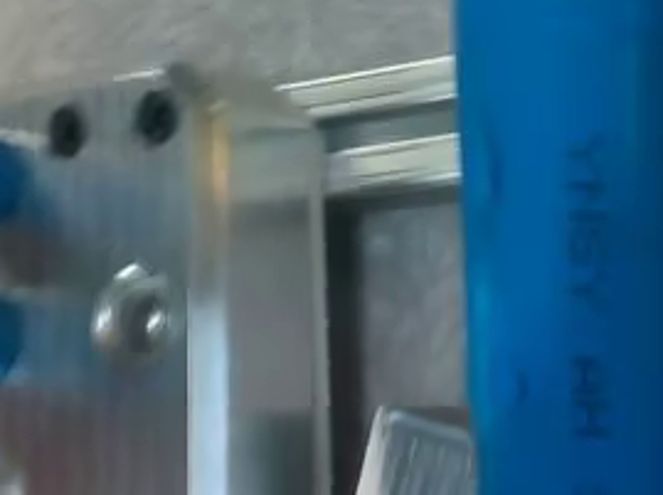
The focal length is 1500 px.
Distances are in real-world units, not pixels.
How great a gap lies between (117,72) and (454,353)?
109 mm

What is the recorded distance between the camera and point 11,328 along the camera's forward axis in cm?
28.1

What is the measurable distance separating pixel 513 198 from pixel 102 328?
19.9cm

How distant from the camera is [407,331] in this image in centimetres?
29.6

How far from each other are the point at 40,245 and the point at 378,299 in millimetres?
65

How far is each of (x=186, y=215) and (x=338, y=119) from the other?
4.2 centimetres

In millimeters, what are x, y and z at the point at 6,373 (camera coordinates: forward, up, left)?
(283, -22, 57)

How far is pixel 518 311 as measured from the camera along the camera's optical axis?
0.079m

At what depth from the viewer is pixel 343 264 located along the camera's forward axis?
11.99 inches

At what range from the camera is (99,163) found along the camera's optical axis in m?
0.273

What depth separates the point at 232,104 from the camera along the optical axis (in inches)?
10.77

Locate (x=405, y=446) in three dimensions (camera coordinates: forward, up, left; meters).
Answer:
(0.278, -0.036, -0.014)

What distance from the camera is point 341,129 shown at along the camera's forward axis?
28.8 cm

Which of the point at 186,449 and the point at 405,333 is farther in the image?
the point at 405,333

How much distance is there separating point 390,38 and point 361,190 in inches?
1.50

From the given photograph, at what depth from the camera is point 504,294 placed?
3.12 inches

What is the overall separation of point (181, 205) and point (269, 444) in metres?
0.044

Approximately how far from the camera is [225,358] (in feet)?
0.856

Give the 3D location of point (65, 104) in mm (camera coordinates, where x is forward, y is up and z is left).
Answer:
(282, 26, 48)
